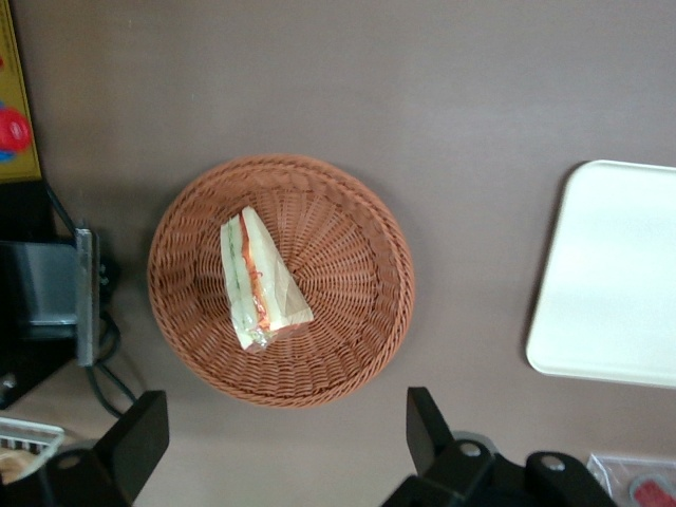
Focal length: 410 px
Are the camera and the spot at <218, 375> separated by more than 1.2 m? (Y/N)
N
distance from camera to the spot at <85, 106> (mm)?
About 454 mm
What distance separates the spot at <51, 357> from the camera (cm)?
About 45.9 cm
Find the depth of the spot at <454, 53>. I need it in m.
About 0.431 m
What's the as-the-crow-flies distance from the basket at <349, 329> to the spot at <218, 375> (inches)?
About 6.5 in
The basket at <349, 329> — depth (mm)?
About 492 mm
